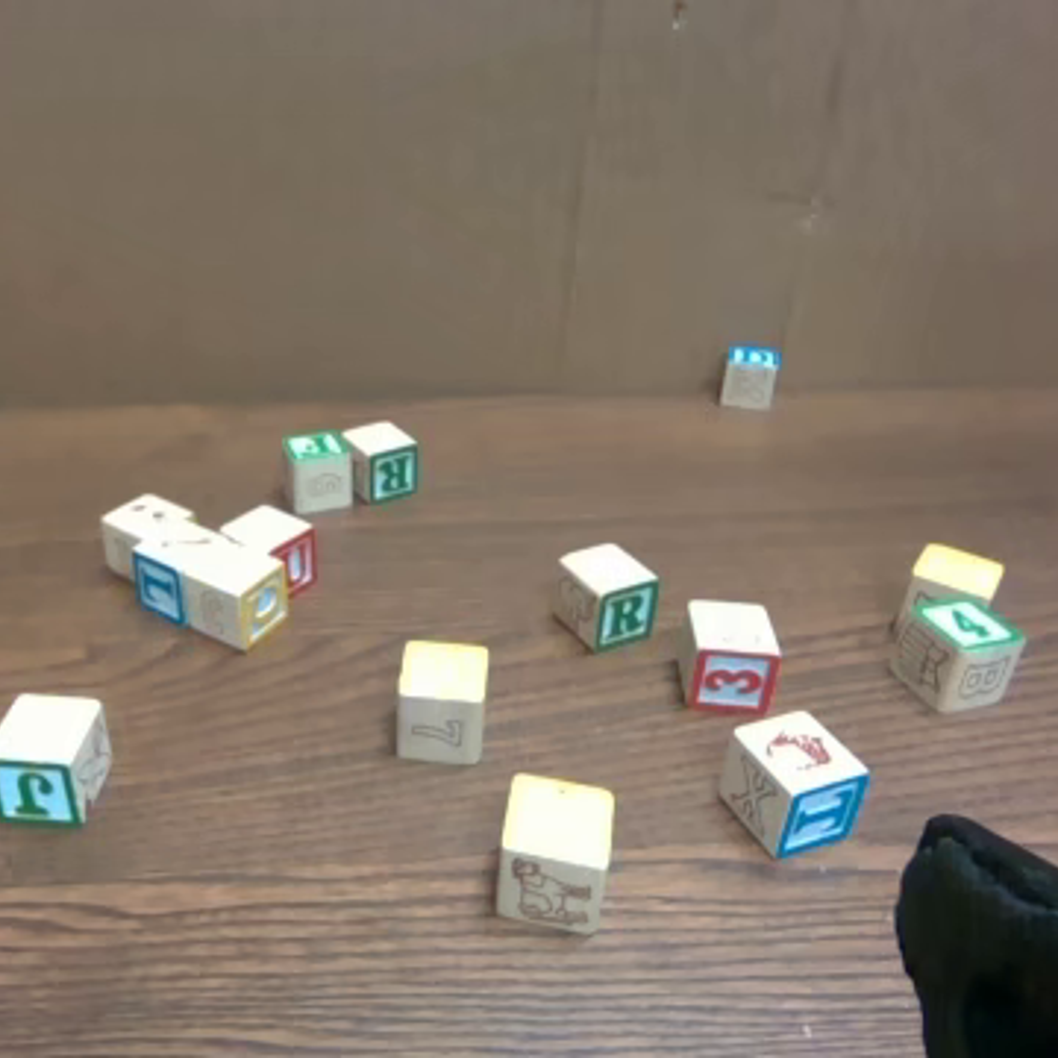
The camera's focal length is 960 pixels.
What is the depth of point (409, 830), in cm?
31.3
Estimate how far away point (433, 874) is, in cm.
29.8
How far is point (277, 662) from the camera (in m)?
0.39
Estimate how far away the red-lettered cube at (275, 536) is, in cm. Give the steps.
Actual span ≈ 4.1 cm
Edge pixels: (249, 512), (317, 574)
Span in the image = sqrt((317 - 249)^2 + (574 - 512)^2) = 92 px
Distance from the camera = focal length * actual span / span in the image = 960 * 4.1 / 92 = 42.8 cm
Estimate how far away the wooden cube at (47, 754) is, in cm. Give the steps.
Actual span ≈ 4.1 cm
Edge pixels: (47, 697), (47, 824)
Span in the image = 824 - 697 = 127 px
Distance from the camera = focal length * actual span / span in the image = 960 * 4.1 / 127 = 31.0 cm
